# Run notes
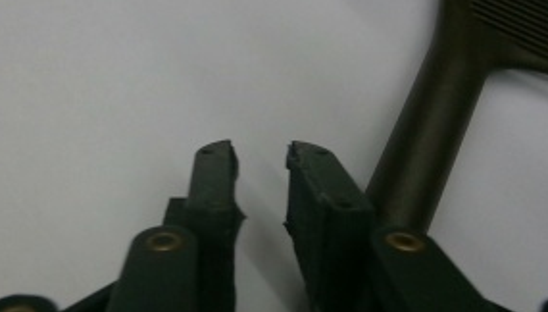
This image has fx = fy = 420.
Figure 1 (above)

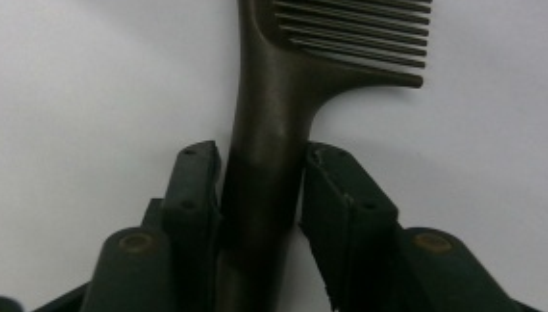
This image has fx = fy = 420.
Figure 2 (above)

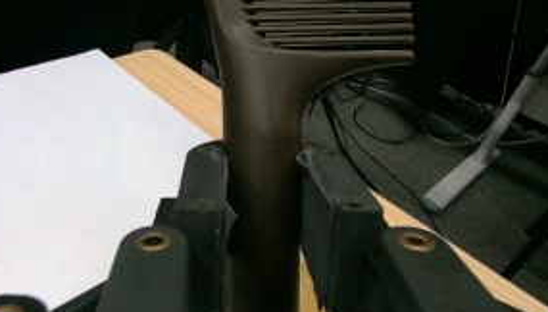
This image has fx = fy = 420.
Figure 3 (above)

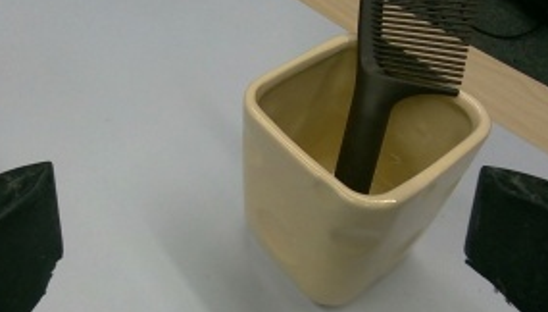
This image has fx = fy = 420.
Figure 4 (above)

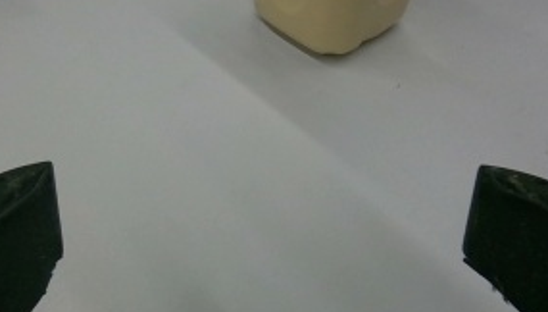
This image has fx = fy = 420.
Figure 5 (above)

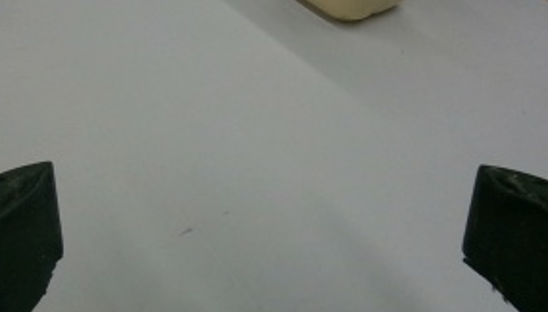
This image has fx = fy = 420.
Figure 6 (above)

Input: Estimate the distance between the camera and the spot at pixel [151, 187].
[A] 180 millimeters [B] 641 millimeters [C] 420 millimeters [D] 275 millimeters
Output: A
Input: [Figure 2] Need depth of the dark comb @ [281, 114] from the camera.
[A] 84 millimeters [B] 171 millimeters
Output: A
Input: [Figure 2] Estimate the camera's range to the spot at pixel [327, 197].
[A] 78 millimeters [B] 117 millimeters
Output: A
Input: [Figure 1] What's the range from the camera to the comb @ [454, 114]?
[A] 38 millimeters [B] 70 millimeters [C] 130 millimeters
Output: C
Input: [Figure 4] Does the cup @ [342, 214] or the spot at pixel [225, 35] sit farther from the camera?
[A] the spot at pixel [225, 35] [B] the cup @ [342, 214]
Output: A
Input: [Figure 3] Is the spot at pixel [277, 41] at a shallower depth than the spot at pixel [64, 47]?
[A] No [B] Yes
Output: B
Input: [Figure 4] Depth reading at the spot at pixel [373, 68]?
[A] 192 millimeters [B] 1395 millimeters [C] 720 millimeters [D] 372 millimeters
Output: A
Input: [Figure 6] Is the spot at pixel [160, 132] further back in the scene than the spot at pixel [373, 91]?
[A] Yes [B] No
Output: B
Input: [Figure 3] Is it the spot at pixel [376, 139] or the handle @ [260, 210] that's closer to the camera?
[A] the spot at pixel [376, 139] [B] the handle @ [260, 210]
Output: B
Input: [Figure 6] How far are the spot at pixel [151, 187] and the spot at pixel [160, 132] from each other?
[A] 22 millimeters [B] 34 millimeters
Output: B
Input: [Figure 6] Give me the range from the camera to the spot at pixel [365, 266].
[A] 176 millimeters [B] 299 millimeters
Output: A
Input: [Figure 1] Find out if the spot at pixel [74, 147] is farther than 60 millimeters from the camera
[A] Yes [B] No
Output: A
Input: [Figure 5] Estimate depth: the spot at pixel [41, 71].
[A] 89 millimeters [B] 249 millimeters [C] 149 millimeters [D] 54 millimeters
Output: B
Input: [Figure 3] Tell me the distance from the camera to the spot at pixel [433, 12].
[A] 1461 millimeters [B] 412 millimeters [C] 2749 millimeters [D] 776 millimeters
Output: A
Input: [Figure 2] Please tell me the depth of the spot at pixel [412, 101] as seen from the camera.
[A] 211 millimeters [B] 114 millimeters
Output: B
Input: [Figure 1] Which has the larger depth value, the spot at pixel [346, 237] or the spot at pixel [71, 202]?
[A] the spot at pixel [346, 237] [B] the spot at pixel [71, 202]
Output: B
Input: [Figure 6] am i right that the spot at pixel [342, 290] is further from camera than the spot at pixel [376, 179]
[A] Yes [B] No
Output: B
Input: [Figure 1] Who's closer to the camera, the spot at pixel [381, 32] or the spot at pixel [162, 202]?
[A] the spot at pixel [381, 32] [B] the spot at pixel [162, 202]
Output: B
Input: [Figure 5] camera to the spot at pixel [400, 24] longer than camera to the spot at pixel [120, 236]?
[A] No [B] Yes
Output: B
